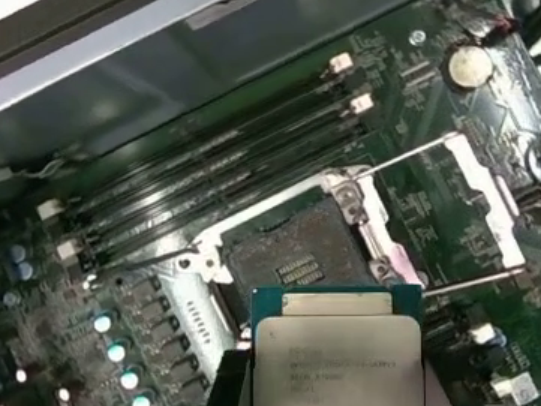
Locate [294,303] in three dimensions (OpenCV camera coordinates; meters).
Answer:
(0.006, 0.026, 0.159)

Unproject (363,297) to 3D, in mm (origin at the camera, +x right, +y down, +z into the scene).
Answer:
(25, 25, 161)

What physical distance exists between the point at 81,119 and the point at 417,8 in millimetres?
160

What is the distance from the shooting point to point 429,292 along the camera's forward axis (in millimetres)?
279

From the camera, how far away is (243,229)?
0.923ft

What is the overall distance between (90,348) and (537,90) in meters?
0.24

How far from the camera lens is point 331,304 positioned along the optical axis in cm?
16.0

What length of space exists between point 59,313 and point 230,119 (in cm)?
12.3

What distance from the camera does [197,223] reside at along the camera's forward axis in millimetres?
285

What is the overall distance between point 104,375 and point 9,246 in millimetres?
76

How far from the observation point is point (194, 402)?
285mm

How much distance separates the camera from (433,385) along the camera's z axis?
0.14 m

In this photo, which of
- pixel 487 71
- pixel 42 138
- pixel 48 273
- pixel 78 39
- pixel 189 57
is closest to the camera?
pixel 78 39

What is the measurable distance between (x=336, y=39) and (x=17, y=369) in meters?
0.22

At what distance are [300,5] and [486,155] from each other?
124 millimetres

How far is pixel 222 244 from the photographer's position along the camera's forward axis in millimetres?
282

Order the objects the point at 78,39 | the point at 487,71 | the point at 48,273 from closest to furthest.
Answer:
1. the point at 78,39
2. the point at 487,71
3. the point at 48,273

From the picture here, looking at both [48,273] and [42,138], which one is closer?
[42,138]

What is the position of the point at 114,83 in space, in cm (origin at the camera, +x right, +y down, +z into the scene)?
(-5.2, -4.0, 19.9)

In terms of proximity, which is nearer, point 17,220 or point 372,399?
point 372,399

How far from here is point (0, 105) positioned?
5.37 inches

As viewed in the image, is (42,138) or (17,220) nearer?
(42,138)

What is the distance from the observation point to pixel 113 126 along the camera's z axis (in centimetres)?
25.9
